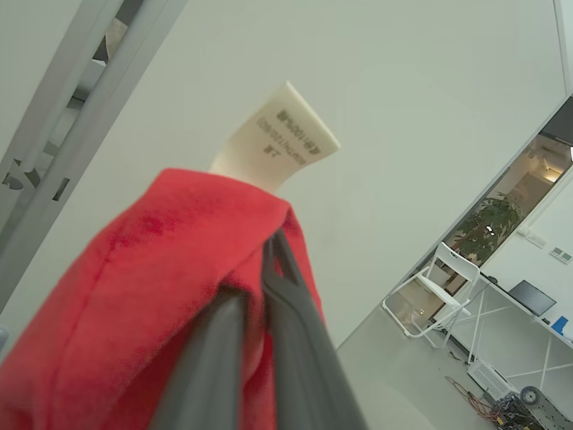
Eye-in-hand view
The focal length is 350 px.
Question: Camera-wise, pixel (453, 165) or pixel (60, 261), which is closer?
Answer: Pixel (60, 261)

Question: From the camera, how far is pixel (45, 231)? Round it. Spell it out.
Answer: Seventeen inches

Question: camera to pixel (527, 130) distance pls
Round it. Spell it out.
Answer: Forty inches

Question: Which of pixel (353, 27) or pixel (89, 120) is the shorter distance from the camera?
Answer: Pixel (89, 120)

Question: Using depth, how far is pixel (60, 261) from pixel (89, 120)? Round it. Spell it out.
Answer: Nine inches

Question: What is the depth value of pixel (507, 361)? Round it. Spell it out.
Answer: One hundred thirty-two inches

